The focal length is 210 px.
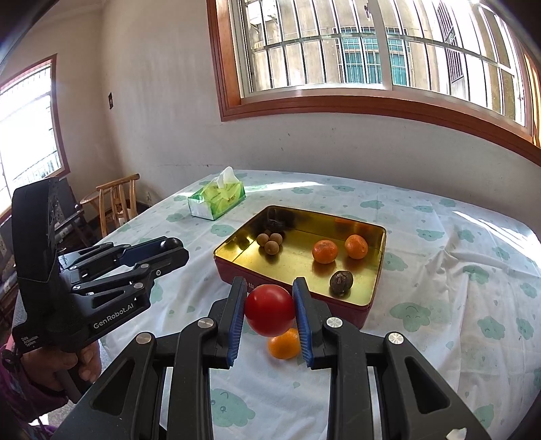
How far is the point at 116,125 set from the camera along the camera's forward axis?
1.691 metres

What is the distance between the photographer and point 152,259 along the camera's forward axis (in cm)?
15.6

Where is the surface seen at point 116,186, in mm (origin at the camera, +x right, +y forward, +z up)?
(-1029, 1097, 294)

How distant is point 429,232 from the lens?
0.358m

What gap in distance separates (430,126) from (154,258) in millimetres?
795

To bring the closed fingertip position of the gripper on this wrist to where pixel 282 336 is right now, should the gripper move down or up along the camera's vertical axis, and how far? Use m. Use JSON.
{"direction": "down", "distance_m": 0.078}

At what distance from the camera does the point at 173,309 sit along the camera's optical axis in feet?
0.914

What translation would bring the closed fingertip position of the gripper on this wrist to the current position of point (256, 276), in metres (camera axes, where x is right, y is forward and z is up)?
(-0.019, 0.137, -0.023)

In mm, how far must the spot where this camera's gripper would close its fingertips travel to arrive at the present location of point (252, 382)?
143

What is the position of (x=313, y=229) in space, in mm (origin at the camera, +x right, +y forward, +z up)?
(85, 401, 2)

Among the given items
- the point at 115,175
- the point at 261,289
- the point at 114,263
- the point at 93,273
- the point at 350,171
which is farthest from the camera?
the point at 115,175

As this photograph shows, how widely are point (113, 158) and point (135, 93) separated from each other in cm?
134.4

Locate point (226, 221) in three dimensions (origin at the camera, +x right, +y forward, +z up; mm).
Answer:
(-104, 492, 22)

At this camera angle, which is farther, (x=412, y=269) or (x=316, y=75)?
(x=316, y=75)

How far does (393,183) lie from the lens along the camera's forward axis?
0.653 meters

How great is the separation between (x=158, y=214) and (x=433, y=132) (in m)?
0.944

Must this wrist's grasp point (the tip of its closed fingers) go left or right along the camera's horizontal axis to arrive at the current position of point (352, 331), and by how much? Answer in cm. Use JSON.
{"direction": "right", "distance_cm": 3.1}

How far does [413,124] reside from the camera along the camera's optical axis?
0.507 metres

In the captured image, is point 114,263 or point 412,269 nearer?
point 114,263

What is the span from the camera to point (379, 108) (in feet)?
1.777

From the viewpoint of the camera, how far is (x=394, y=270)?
29.6cm

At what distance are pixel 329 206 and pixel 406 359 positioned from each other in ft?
1.540

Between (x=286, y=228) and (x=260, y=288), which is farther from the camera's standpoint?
(x=286, y=228)

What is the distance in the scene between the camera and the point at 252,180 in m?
0.710

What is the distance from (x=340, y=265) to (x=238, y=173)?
60.1 centimetres

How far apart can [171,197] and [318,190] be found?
0.511m

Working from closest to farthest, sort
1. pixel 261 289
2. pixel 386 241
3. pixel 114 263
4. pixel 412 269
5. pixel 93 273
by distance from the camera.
pixel 261 289 < pixel 93 273 < pixel 114 263 < pixel 412 269 < pixel 386 241
